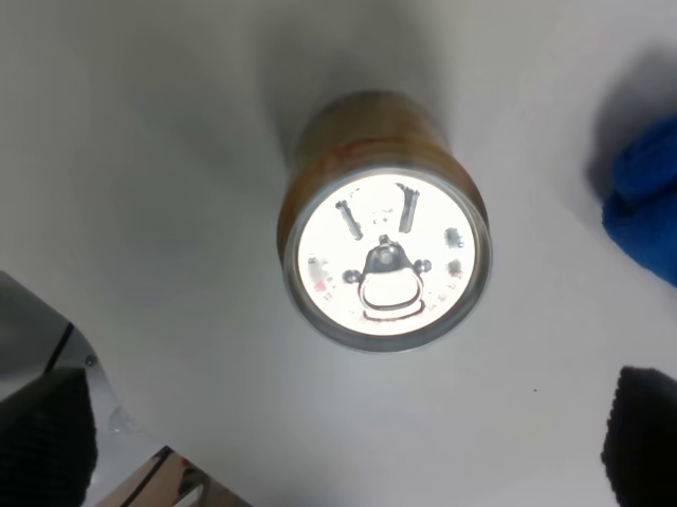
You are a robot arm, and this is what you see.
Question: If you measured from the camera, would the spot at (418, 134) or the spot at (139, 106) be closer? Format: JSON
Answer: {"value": "spot at (418, 134)"}

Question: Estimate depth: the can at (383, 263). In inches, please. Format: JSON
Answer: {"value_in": 7.2}

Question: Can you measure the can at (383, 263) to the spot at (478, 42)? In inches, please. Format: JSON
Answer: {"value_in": 4.3}

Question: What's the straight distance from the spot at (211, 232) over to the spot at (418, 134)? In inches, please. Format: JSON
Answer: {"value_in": 4.5}

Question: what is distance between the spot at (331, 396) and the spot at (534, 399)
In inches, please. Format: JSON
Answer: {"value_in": 3.9}

